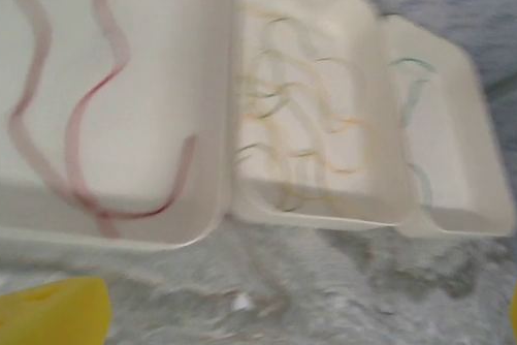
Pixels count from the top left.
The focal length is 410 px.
Say how far the tool tip is from the white tray at pixel <131, 159>. Answer in a sentence.
It measures 352 millimetres.
